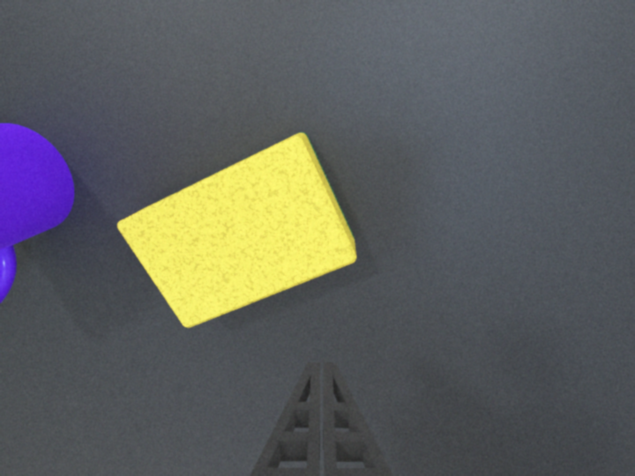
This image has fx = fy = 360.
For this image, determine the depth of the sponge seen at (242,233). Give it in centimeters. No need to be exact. Depth: 19 centimeters.
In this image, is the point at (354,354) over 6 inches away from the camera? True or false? true
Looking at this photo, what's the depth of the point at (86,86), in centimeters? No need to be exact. Roughly 20 centimeters from the viewpoint.
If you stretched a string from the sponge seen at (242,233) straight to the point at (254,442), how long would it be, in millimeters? That's roughly 189 millimeters.
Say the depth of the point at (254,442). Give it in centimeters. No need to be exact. It's roughly 29 centimeters from the lens.
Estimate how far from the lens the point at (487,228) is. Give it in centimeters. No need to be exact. Close to 22 centimeters.
